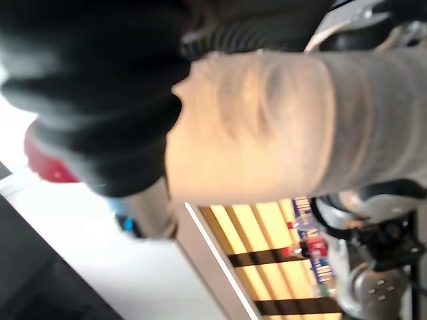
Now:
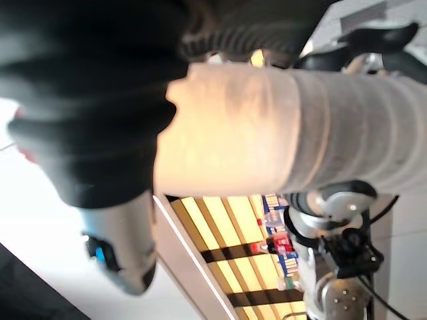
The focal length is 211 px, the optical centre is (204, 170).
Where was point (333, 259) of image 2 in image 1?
[369, 252]
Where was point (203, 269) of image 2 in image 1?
[229, 272]
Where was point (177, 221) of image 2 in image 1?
[204, 224]
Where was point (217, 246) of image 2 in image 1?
[244, 250]
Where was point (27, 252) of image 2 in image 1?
[67, 248]
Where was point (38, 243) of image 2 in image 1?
[77, 240]
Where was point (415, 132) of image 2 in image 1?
out of view
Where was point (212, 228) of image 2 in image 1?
[239, 232]
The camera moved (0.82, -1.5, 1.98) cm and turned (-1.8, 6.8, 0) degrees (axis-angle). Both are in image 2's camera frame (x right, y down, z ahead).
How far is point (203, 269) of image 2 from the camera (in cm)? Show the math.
Match in image 1: (229, 272)
Lens distortion: small
Corrected for the turn = (229, 272) rotated by (1.8, -6.8, 0) degrees = (204, 263)
Disparity in y = 263 − 269 = -6 px, too small to triangulate
Estimated depth ≈ 102.5 cm
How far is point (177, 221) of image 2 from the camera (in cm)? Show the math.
Match in image 1: (204, 224)
Lens distortion: small
Corrected for the turn = (204, 224) rotated by (1.8, -6.8, 0) degrees = (179, 217)
Disparity in y = 217 − 221 = -4 px, too small to triangulate
Estimated depth ≈ 96.0 cm
